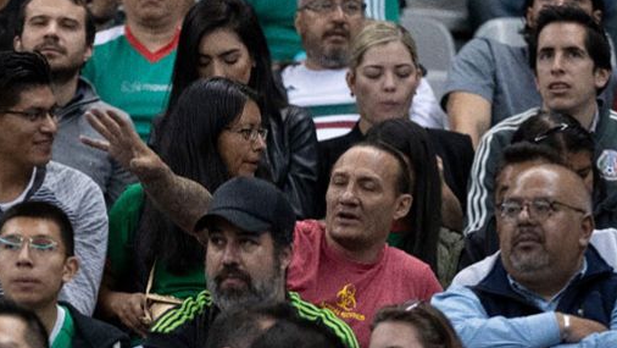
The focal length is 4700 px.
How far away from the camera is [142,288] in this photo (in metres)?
16.2

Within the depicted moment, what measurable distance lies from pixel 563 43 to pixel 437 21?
444 cm

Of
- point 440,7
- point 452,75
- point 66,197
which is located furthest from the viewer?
point 440,7

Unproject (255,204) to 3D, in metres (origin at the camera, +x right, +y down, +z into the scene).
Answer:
(-0.16, 0.09, 14.34)

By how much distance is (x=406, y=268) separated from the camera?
50.3ft

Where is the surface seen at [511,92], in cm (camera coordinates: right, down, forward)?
(81, -33, 1881)

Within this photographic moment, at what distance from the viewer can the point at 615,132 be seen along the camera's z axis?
681 inches

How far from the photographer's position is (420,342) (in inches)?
524

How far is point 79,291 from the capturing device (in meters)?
15.5

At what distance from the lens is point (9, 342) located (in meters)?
12.7

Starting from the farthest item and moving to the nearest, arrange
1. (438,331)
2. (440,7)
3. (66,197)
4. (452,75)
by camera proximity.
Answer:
(440,7)
(452,75)
(66,197)
(438,331)

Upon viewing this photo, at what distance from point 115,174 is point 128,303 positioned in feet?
6.30

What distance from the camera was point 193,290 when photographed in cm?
1587

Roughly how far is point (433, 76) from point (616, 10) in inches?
34.8

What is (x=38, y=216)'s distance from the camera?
14566 millimetres

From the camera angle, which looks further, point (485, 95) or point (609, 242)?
point (485, 95)

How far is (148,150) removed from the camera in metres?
15.3

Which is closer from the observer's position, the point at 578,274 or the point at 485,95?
the point at 578,274

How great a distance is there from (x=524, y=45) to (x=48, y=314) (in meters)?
5.67

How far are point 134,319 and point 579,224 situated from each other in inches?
68.0

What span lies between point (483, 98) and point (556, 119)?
2.09 metres

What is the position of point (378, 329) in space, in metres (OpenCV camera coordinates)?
(0.20, 0.44, 13.40)

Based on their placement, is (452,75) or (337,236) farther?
(452,75)
